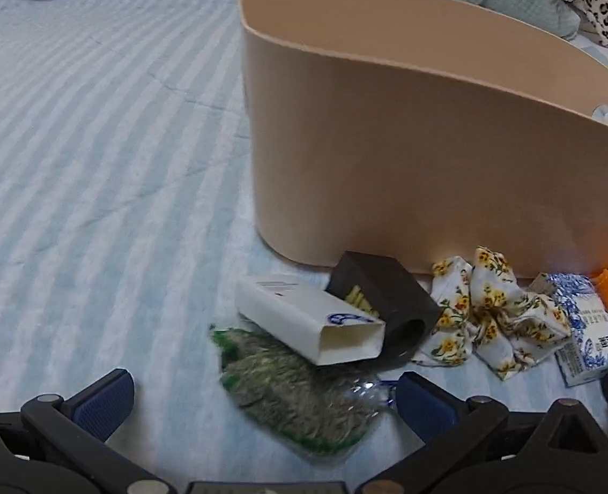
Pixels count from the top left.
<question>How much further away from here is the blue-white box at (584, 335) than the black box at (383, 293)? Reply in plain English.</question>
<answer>The blue-white box at (584, 335) is farther by 23 millimetres.</answer>
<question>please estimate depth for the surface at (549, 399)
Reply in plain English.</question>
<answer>That's 172 millimetres.</answer>
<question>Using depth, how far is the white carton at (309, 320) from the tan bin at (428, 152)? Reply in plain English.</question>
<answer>Roughly 78 millimetres in a straight line.</answer>
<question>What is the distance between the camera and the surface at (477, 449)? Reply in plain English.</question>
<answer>Maybe 73 millimetres.</answer>
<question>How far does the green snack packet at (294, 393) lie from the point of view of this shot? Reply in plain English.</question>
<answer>I'd estimate 130 millimetres.</answer>
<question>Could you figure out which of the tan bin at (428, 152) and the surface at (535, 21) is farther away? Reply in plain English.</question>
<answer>The surface at (535, 21) is farther.</answer>
